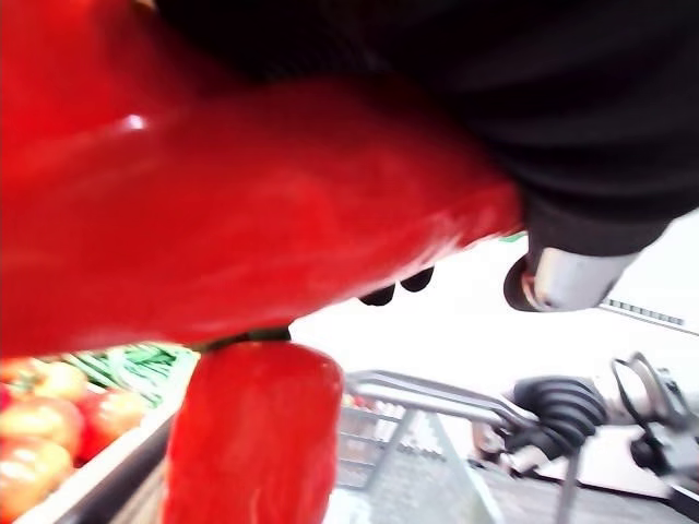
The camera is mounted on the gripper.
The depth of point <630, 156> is 42 millimeters.
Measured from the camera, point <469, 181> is 58 millimeters away.
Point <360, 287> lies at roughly 66 millimeters from the camera.
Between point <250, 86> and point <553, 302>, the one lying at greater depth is point <553, 302>.
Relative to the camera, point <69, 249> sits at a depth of 48 millimeters.
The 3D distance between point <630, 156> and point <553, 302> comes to 60 millimeters.
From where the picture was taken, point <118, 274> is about 50 millimeters away.
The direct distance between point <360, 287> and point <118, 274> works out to 40 millimeters.
